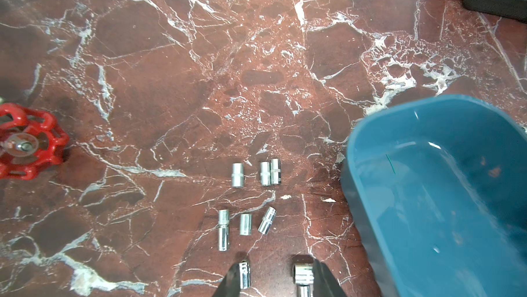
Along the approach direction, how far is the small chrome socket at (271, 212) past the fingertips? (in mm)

95

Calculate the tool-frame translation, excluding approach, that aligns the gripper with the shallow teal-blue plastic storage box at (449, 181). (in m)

0.198 right, 0.033 down

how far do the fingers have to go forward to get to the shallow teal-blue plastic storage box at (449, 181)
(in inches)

5.0

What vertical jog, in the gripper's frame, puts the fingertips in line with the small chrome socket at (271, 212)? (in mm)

48 down

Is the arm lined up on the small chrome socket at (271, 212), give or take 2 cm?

No

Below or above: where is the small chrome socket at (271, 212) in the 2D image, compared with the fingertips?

Above

